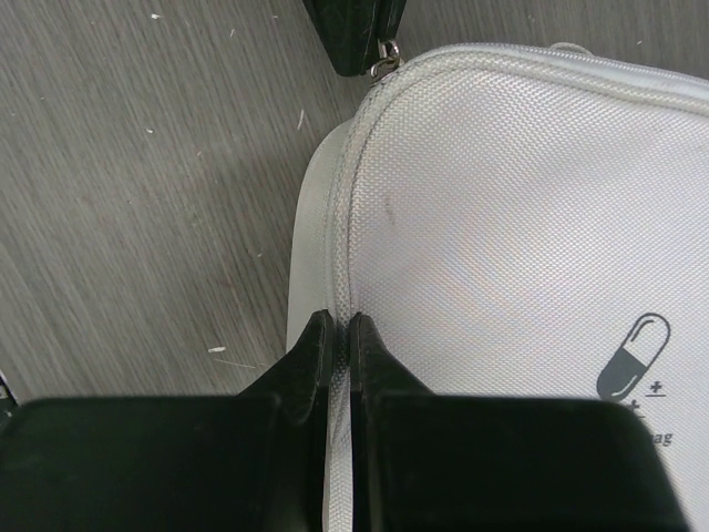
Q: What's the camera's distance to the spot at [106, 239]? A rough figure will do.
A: approximately 204 millimeters
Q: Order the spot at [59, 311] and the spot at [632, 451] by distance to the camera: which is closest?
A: the spot at [632, 451]
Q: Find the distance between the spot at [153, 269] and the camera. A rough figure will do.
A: approximately 211 millimeters
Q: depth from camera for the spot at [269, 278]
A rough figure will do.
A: approximately 225 millimeters
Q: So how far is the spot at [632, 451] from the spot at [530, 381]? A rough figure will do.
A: approximately 143 millimeters
